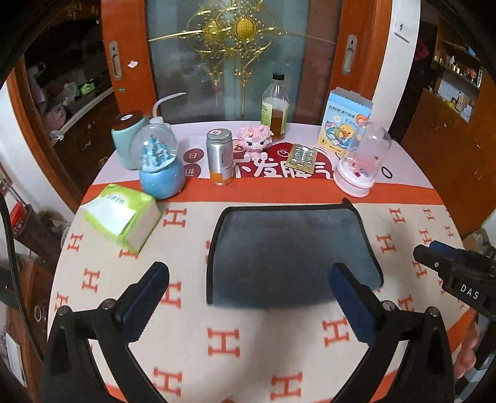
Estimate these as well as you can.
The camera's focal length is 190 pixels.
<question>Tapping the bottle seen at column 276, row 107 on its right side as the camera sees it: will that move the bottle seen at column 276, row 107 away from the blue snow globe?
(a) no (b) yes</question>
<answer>(a)</answer>
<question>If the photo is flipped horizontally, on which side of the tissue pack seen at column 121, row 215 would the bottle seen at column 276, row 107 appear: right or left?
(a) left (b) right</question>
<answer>(a)</answer>
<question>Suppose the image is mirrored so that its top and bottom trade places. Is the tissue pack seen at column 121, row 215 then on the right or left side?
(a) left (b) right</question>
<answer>(a)</answer>
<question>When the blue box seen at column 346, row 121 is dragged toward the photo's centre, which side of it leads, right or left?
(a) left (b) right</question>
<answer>(a)</answer>
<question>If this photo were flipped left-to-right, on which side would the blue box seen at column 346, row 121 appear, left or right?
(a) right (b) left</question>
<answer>(b)</answer>
